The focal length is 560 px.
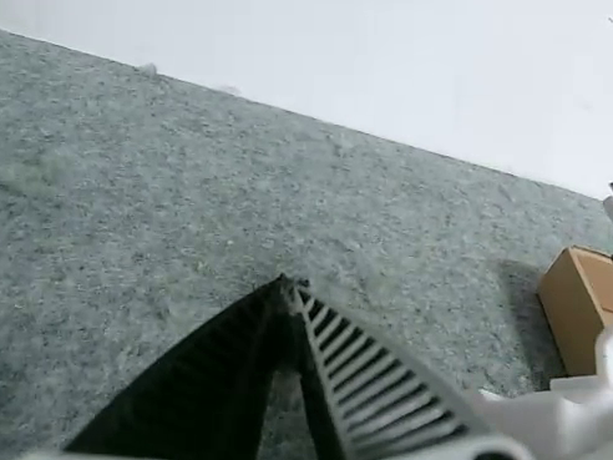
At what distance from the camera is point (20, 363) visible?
0.221 m

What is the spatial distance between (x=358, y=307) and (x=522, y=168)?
29.6cm

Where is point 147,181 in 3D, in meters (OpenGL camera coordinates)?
(-0.093, 0.029, -0.331)

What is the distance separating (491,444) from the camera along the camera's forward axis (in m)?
0.080

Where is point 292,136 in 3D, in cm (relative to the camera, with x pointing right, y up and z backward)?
(-1.1, 7.2, -43.1)

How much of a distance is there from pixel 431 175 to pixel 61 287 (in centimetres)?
30.8

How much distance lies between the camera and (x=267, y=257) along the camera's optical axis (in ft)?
1.035

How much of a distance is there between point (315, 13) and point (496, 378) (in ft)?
0.928

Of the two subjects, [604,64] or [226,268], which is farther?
[604,64]

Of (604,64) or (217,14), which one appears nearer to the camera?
(217,14)

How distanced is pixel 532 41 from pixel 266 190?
255 mm

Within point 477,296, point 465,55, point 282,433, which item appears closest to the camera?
point 282,433

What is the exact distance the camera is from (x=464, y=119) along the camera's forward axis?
48.6 cm

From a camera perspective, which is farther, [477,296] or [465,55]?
[465,55]

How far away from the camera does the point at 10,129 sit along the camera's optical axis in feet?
1.060

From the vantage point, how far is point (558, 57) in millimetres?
458

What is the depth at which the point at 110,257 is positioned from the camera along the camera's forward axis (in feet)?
0.906

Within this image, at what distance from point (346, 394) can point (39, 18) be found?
40.5cm

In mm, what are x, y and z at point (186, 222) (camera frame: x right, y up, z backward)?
(-67, 4, -315)

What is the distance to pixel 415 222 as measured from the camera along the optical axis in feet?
1.310

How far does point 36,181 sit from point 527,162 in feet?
1.366

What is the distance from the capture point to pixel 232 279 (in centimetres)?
29.3

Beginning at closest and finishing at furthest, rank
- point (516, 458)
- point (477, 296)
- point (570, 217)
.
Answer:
1. point (516, 458)
2. point (477, 296)
3. point (570, 217)
